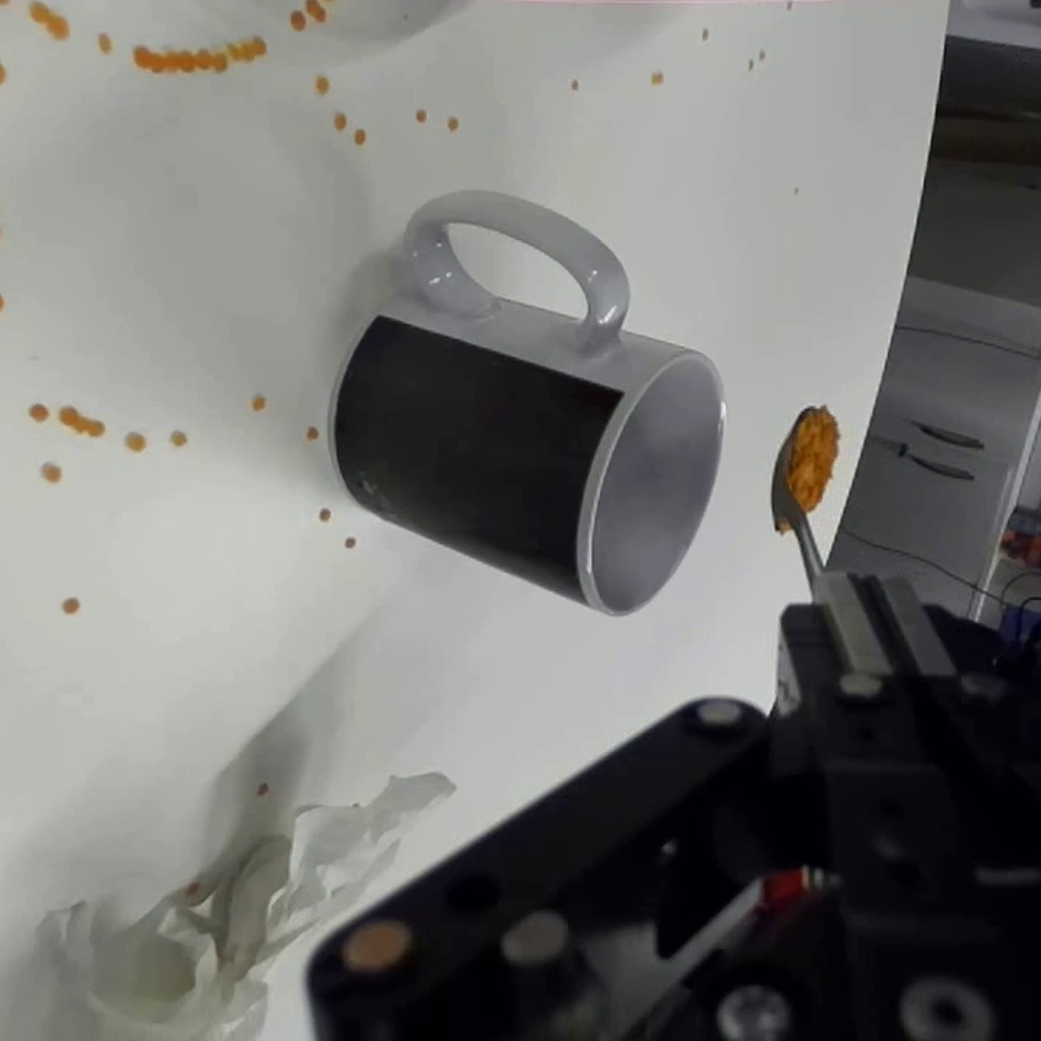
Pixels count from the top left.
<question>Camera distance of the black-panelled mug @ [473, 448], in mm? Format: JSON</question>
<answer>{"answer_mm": 286}</answer>
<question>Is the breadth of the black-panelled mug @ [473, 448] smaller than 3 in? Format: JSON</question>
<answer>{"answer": false}</answer>
